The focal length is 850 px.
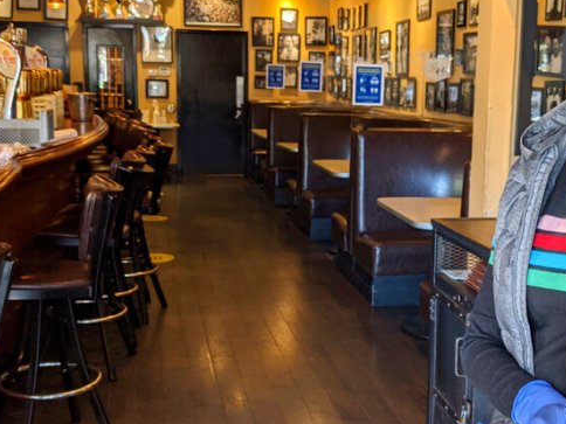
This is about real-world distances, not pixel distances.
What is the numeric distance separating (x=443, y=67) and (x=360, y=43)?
18.0ft

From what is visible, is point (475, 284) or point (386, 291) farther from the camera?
point (386, 291)

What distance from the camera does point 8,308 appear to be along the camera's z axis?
435 centimetres

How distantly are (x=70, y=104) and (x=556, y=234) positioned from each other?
640 centimetres

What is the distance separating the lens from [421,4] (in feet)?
29.6

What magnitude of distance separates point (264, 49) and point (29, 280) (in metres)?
11.1

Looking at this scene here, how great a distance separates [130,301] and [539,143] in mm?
4195

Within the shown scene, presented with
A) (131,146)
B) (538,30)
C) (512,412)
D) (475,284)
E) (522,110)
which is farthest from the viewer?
(131,146)

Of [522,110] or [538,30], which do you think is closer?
[522,110]

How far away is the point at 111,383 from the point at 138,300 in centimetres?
121

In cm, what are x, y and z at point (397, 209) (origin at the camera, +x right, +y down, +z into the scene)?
(67, -1, 494)

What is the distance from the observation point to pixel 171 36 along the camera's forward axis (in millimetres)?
13784

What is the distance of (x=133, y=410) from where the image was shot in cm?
404

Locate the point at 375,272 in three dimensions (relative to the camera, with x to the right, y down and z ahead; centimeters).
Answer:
(65, 43, 591)

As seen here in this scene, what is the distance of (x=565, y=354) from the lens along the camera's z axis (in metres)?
1.43

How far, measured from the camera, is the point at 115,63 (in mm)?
13689

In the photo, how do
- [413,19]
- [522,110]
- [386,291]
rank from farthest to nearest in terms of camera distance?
[413,19], [386,291], [522,110]

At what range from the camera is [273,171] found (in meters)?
10.6

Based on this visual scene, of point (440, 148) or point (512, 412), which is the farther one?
point (440, 148)

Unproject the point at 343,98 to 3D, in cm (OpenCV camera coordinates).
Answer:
(90, -170, 1265)

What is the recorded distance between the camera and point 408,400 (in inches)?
164

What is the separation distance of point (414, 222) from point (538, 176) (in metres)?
3.07

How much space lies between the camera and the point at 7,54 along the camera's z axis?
4.78m
